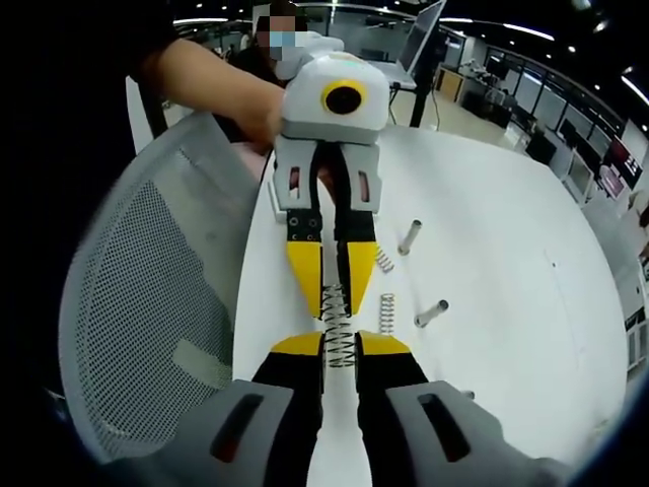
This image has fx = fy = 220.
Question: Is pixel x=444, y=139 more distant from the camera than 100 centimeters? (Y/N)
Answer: N

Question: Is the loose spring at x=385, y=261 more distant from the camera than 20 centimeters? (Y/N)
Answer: Y

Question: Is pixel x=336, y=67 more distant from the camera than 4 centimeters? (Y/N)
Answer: Y

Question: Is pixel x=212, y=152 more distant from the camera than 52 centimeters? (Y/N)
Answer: N

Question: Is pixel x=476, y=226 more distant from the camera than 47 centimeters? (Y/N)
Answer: N

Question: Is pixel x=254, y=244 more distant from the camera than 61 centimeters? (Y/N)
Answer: N

